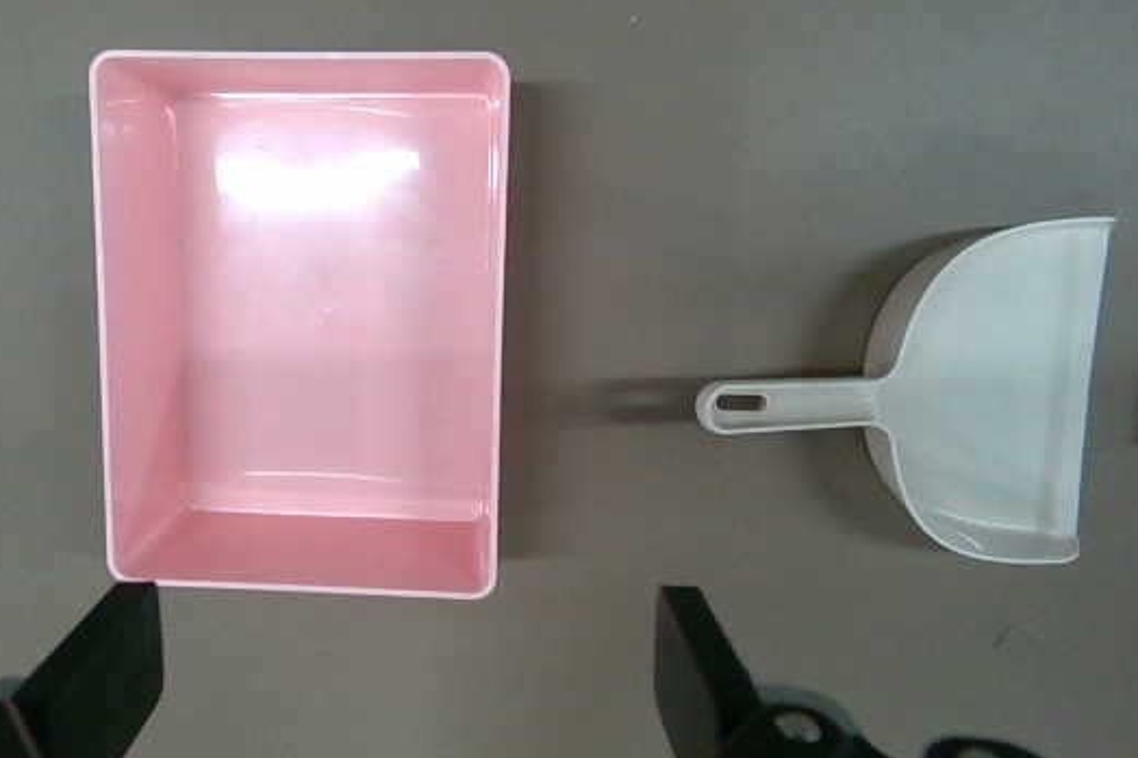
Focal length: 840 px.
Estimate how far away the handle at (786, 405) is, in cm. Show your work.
Actual span: about 11.7 cm
Endpoints: (698, 407), (876, 403)
Apparent span = sqrt((876 - 698)^2 + (407 - 403)^2) = 178 px
Distance from the camera = focal length * actual span / apparent span = 840 * 11.7 / 178 = 55.2 cm
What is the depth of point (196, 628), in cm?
62.7
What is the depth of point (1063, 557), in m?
0.58
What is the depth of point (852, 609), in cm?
60.1
